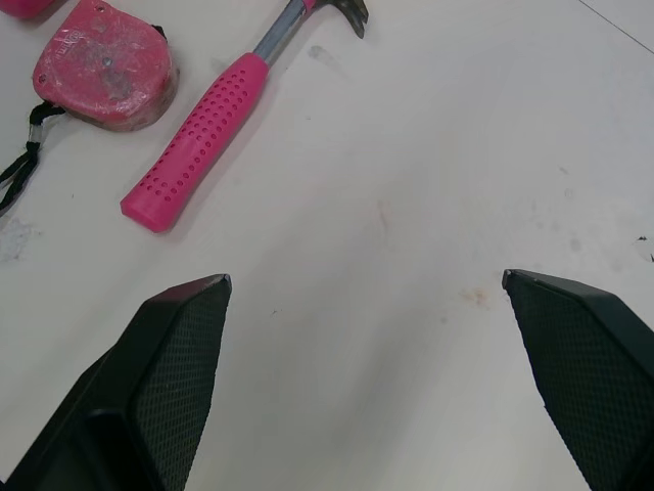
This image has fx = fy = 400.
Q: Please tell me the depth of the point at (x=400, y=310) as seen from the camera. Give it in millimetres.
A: 204 millimetres.
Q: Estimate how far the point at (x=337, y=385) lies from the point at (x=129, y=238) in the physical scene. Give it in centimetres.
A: 12.3 centimetres.
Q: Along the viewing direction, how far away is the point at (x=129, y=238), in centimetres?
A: 19.3 centimetres.
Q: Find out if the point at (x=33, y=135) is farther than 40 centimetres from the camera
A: No.
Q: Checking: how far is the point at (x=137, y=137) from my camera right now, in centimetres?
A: 20.4 centimetres.
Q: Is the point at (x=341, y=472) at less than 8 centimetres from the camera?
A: No.
